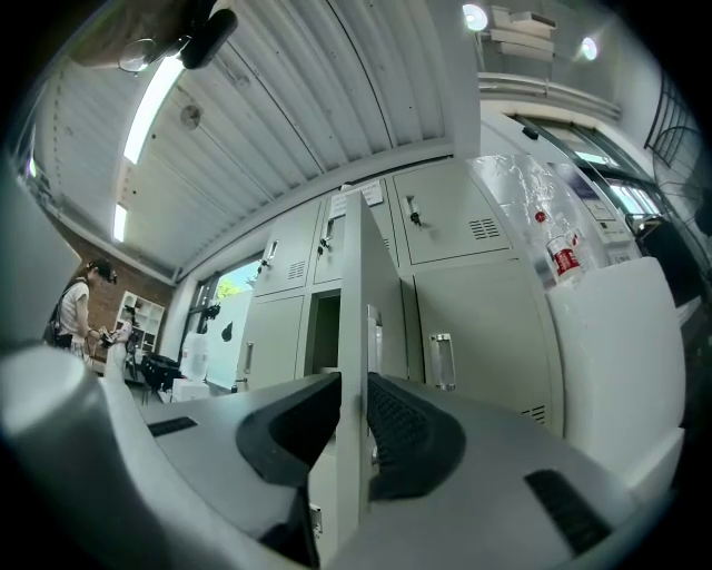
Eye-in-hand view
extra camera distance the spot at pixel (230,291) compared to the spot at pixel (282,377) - 1843 mm.
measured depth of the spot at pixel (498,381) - 234 mm.
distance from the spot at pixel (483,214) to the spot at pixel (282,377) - 727 mm.
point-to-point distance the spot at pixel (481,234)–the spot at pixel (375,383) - 454 mm.
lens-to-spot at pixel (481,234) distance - 362 mm.
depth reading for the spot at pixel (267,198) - 1764 mm.
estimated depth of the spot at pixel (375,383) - 100 mm.
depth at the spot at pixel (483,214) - 378 mm.
